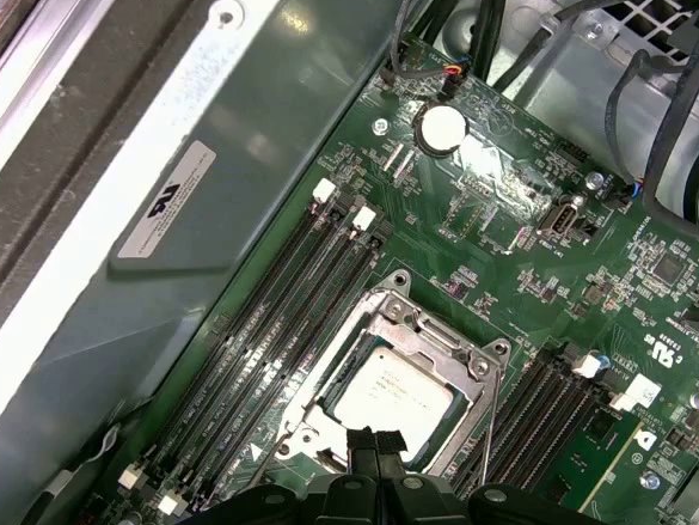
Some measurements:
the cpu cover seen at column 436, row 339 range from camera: 20.9 cm
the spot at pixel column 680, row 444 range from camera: 21.7 cm
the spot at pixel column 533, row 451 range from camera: 21.3 cm
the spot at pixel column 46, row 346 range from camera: 6.8 cm
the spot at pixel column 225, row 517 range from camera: 9.4 cm
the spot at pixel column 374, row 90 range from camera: 21.5 cm
